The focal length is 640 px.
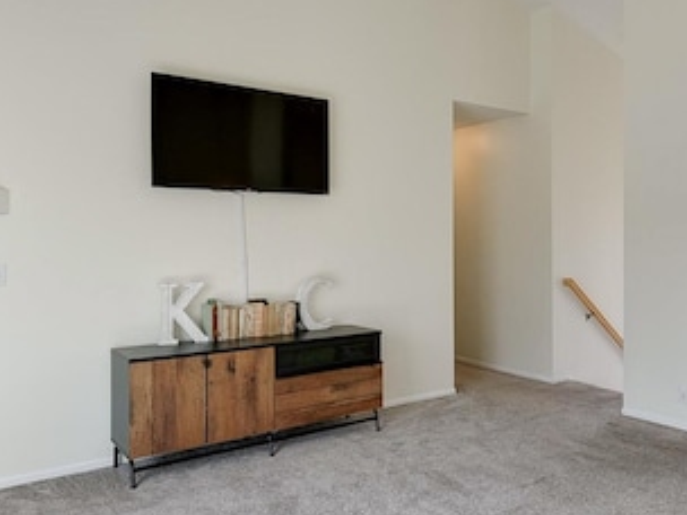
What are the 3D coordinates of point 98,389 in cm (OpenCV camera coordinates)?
(-132, 74, 393)

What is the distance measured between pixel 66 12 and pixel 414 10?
7.86 ft

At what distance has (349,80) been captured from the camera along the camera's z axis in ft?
15.5

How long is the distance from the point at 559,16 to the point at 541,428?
3.63 m

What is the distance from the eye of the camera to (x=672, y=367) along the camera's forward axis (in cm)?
397

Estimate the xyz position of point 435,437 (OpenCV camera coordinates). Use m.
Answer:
(0.60, 1.14, 4.05)

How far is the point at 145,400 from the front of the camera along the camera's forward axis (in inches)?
140

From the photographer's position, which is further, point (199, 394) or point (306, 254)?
point (306, 254)

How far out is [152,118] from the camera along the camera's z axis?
12.9ft

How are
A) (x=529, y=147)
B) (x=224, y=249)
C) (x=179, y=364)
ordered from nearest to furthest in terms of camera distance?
(x=179, y=364) < (x=224, y=249) < (x=529, y=147)

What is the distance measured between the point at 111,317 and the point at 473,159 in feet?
12.0

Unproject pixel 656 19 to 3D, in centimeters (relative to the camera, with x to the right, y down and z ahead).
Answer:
(212, -162, 401)

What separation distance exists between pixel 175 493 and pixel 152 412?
43 centimetres

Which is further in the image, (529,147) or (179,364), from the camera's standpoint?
(529,147)

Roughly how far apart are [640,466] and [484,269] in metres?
3.02

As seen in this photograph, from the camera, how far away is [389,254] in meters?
4.88

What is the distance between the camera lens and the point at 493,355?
603 centimetres

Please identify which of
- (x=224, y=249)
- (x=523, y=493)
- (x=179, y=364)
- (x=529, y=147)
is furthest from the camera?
(x=529, y=147)

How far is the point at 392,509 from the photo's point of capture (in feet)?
9.82

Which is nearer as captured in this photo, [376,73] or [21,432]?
[21,432]

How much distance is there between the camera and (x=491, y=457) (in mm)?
3600

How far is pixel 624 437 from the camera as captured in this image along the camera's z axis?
3813mm

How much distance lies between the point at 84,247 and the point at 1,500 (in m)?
1.32
